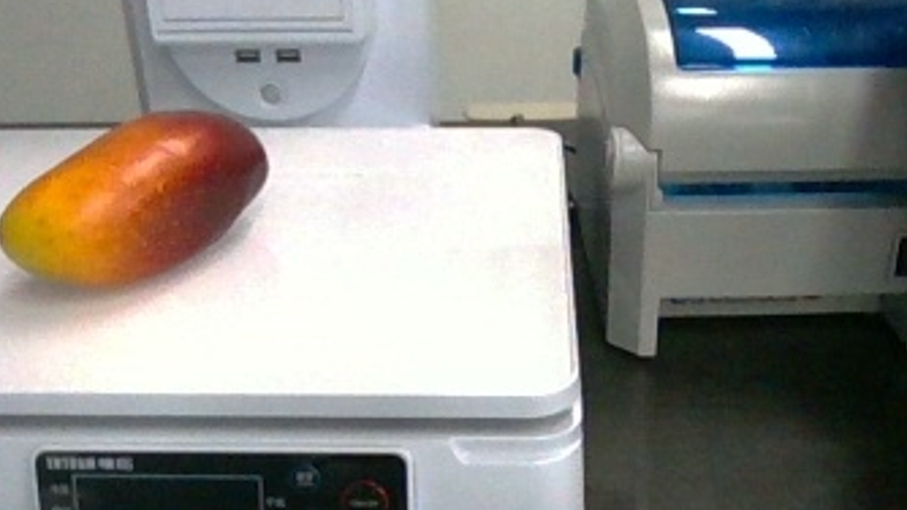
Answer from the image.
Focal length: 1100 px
[INFO] the mango physical width (metres): 0.058
[INFO] the mango maximum length (metres): 0.110
